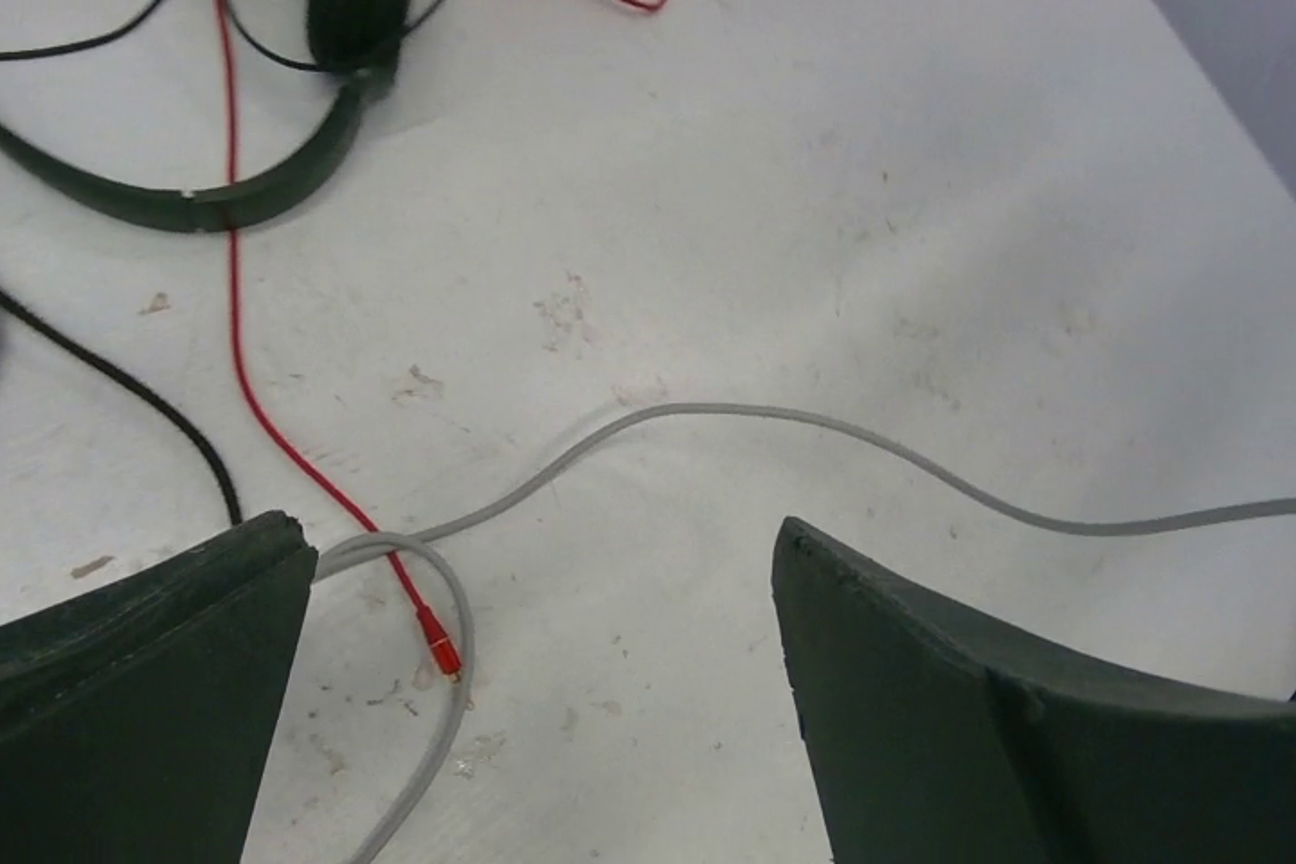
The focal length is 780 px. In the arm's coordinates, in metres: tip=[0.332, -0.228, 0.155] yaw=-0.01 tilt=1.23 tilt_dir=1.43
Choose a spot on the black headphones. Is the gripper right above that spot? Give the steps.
Black headphones: pixel (360, 53)
Where the gripper would land: (416, 606)
Offset right in the picture ≈ -0.041 m
Offset up in the picture ≈ 0.193 m
Picture right, in the arm's axes = (cos(yaw), sin(yaw)) = (cos(-0.01), sin(-0.01)) = (1.000, -0.010)
Picture up, in the arm's axes = (-sin(yaw), cos(yaw)) = (0.010, 1.000)
Move = offset right × picture right + offset up × picture up = -0.041 × (1.000, -0.010) + 0.193 × (0.010, 1.000) = (-0.039, 0.193) m
Goal = tip + move = (0.332, -0.228) + (-0.039, 0.193) = (0.293, -0.035) m
Length of the move = √((-0.039)² + 0.193²) = 0.197 m
Lined up (within 0.02 m)? 0.197 ≥ 0.02, so no
